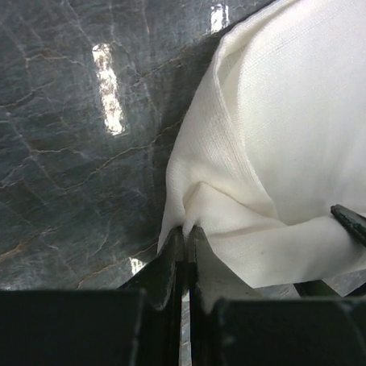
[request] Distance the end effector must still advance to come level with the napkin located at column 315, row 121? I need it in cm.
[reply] The remaining forward travel before the fingers are even with the napkin located at column 315, row 121 is 6.0 centimeters.
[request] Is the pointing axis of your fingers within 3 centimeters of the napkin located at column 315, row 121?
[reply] No.
